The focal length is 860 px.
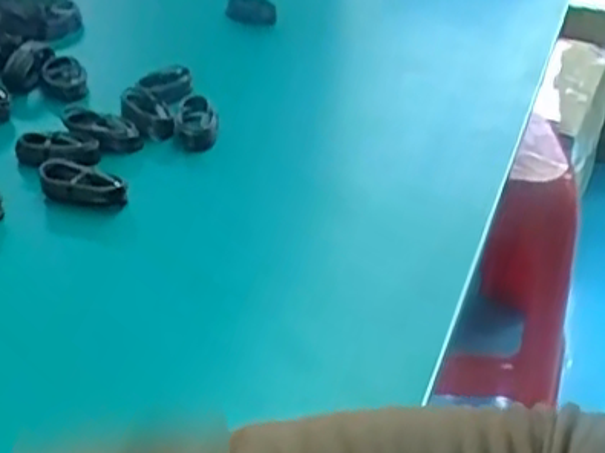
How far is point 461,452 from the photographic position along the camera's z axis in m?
0.312

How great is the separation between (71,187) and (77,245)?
5.6 cm

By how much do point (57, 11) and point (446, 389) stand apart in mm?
854

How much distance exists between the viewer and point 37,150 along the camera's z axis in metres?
0.731

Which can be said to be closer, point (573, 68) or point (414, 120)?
point (414, 120)

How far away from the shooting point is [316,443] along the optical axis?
0.991ft

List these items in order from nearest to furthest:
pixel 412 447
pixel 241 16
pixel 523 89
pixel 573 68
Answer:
pixel 412 447 → pixel 523 89 → pixel 241 16 → pixel 573 68

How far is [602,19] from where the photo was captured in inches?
68.14

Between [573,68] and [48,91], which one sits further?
[573,68]

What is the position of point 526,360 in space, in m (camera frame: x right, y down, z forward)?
(0.363, 0.218, 1.407)

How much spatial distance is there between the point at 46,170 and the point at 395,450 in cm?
47.5

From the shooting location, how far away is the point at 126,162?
29.39 inches

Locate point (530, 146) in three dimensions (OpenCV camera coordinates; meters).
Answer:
(0.321, -0.113, 1.221)

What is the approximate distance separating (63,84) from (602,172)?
160.0cm

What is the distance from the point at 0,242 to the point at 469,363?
93.5 cm

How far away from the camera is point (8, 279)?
0.622 meters

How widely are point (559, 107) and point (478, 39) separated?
0.634 metres

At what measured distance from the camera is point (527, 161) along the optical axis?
1230 millimetres

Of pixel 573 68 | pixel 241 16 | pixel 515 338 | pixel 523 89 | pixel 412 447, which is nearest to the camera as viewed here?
pixel 412 447

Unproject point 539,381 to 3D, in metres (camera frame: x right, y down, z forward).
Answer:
(0.392, 0.257, 1.432)

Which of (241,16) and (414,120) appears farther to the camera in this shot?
(241,16)

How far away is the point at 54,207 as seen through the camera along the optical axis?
68.5 centimetres

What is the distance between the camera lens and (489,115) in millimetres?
796
